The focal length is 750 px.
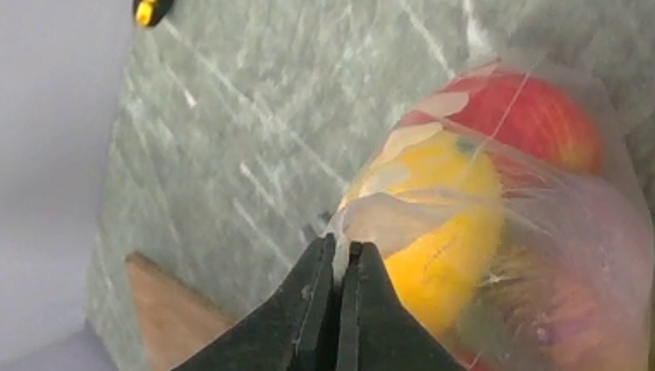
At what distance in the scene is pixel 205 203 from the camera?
636mm

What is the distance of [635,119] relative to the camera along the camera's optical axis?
312 millimetres

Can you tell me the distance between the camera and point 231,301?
0.660 meters

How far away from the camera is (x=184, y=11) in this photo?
55.6 centimetres

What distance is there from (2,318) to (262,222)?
47.5 cm

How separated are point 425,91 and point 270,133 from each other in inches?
6.17

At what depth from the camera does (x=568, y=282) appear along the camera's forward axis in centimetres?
19.4

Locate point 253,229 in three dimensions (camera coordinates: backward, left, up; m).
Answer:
(-0.590, 0.057, -0.034)

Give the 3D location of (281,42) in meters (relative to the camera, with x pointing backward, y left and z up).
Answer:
(-0.481, 0.029, 0.093)

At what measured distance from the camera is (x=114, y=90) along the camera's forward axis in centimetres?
68.7

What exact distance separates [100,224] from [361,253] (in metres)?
0.746

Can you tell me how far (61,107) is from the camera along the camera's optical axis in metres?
0.667

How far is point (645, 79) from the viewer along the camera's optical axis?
30.3 cm

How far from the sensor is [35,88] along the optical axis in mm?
627

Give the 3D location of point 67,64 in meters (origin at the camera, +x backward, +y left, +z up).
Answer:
(-0.626, 0.213, 0.101)
